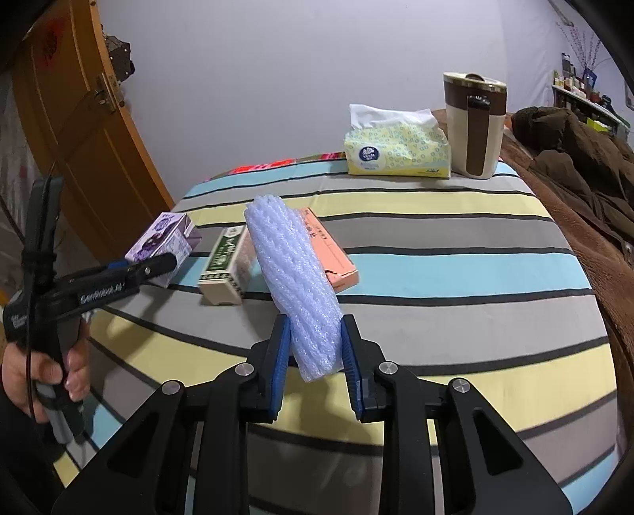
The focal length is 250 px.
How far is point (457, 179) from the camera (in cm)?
25.4
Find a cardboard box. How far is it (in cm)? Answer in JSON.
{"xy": [225, 276], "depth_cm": 18.0}
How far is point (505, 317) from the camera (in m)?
0.130
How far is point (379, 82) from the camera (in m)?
0.941
